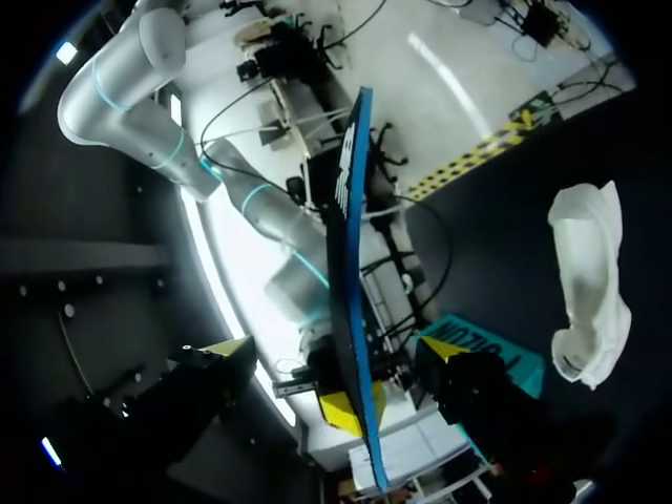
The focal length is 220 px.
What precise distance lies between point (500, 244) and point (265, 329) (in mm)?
3144

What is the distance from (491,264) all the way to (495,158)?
22.0cm

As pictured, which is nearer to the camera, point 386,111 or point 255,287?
point 386,111

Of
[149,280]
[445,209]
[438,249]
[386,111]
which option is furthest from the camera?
[149,280]

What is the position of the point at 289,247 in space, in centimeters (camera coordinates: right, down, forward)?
(-8.6, -2.0, 38.5)

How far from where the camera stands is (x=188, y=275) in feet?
8.363

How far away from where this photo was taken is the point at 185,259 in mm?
2540

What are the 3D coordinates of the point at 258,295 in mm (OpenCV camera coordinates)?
(-1112, 521, 2946)

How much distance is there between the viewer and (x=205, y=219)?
9.442ft

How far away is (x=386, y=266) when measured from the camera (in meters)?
3.107

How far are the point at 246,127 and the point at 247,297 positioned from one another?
2.620 meters

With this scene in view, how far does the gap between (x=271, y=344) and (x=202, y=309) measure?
44.57 inches

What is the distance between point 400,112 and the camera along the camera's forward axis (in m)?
1.533

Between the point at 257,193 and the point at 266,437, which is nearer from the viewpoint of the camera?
the point at 257,193

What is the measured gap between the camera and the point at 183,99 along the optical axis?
271.0 cm

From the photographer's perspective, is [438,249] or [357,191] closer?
[357,191]

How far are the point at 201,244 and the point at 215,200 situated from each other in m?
0.775

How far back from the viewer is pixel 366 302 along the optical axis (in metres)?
2.643

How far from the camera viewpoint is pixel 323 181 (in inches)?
69.51

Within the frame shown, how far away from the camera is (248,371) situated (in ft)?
0.314

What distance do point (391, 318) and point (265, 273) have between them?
1921mm

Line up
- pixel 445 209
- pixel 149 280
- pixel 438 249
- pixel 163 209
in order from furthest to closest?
1. pixel 163 209
2. pixel 149 280
3. pixel 438 249
4. pixel 445 209

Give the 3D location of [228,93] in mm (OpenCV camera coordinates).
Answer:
(-1948, -2921, 2768)
